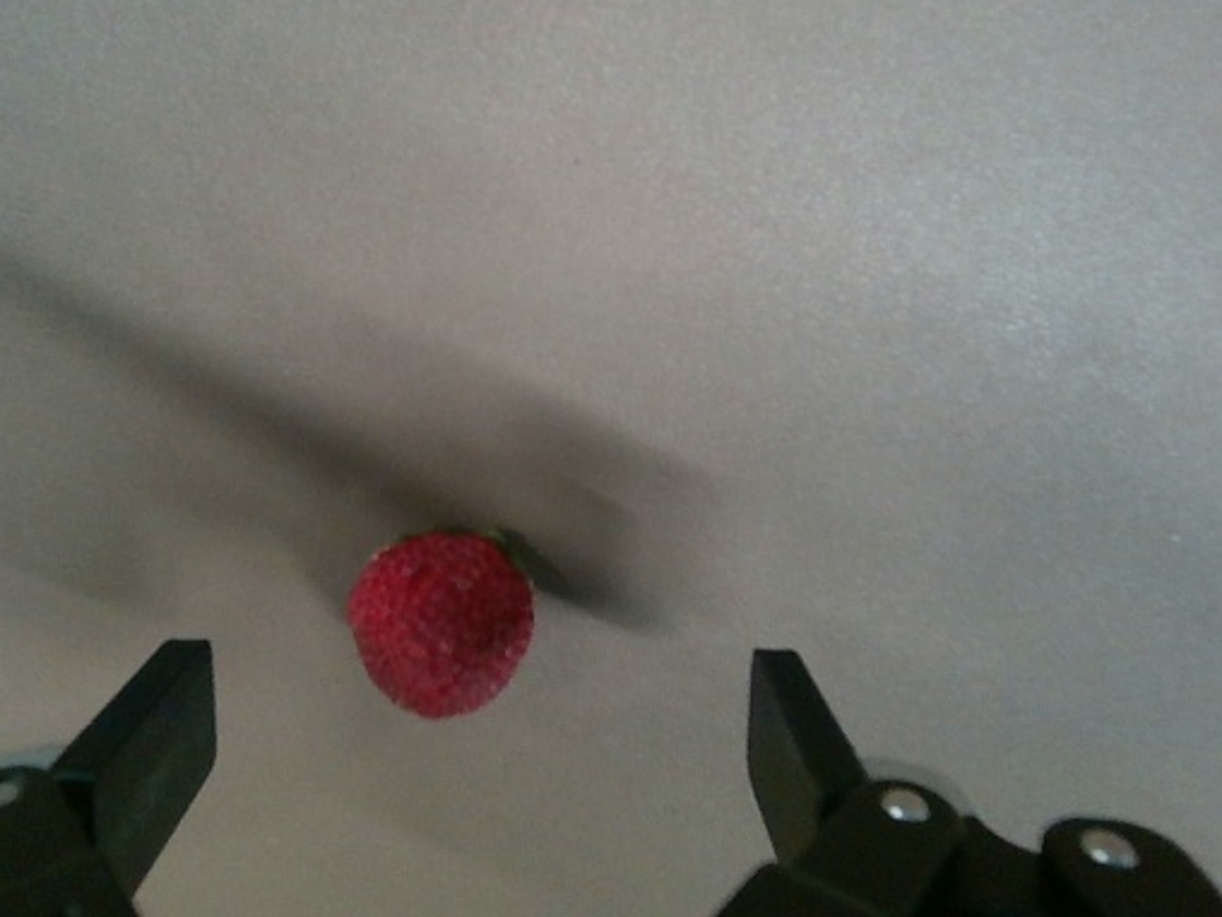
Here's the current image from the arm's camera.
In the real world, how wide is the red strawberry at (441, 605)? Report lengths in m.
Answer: 0.030
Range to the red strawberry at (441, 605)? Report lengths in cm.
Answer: 15.2
